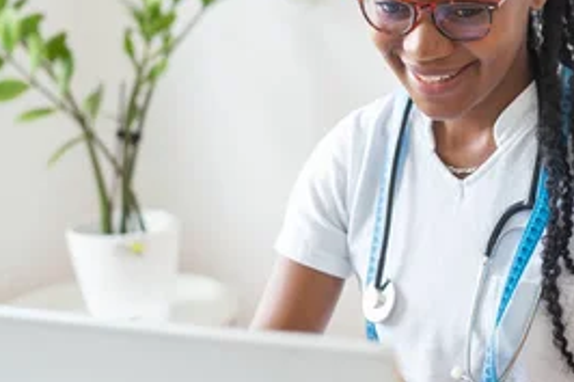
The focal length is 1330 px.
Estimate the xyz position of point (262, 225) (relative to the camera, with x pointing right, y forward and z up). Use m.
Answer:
(-0.06, 3.06, -0.08)

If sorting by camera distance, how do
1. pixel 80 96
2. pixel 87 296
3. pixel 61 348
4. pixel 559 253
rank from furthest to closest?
pixel 80 96
pixel 87 296
pixel 559 253
pixel 61 348

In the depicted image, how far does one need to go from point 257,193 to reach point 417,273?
1.51 m

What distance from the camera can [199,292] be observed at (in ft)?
9.47

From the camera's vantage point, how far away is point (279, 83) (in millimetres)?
2975

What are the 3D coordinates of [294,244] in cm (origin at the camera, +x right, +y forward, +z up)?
(1, 167, -7)

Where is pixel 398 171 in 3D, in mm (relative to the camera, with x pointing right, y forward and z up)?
(136, 1624, 24)

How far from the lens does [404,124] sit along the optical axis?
1642 mm

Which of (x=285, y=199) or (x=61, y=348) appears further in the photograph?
(x=285, y=199)

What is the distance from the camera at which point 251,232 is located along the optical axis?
3080 millimetres

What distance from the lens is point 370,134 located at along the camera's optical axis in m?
1.66

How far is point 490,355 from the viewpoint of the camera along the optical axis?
149 centimetres

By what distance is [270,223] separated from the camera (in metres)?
3.05

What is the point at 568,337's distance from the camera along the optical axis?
1.50 metres

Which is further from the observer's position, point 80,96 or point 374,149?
point 80,96

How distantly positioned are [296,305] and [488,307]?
0.87 feet

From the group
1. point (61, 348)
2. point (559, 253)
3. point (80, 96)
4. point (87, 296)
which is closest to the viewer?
point (61, 348)

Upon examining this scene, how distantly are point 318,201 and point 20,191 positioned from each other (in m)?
1.45

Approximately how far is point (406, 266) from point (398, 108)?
0.22m

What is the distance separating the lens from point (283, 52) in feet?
9.70

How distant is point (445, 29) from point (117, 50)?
176 cm

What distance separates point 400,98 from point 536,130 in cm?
21

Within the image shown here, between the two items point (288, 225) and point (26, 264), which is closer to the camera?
point (288, 225)
